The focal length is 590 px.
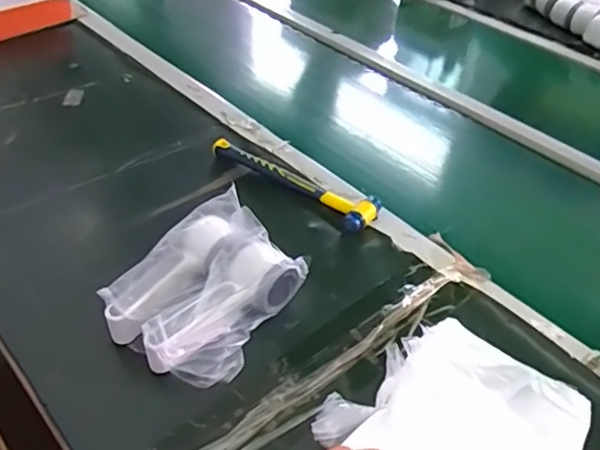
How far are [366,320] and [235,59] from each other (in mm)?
1615

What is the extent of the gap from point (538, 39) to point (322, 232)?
0.80 meters

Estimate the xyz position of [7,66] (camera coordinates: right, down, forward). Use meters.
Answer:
(-0.501, -0.271, 1.007)

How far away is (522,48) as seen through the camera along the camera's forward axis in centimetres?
203.1

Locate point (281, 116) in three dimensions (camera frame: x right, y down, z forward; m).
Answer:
(-0.077, -0.456, 2.476)

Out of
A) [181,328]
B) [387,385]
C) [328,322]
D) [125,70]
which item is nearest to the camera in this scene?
[387,385]

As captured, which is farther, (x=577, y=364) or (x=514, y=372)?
(x=577, y=364)

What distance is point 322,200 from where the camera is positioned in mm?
732

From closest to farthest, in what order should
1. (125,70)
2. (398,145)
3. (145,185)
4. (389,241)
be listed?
(389,241)
(145,185)
(125,70)
(398,145)

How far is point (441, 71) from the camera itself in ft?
5.26

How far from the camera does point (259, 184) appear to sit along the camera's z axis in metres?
0.76

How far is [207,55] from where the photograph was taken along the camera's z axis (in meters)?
1.98

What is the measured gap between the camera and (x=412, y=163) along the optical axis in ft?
8.20

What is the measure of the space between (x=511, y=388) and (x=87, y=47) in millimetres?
899

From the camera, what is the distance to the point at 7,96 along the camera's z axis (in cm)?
90.5

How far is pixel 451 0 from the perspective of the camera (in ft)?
4.41

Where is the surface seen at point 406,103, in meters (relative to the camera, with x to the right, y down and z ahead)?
(0.437, -0.495, 2.406)

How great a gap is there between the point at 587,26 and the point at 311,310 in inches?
36.14

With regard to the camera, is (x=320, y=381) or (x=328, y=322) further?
(x=328, y=322)

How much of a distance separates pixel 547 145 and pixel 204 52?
1348 millimetres

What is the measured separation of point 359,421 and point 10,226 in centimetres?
48.2

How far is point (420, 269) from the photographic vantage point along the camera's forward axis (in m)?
0.66

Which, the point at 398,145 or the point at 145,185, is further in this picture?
the point at 398,145
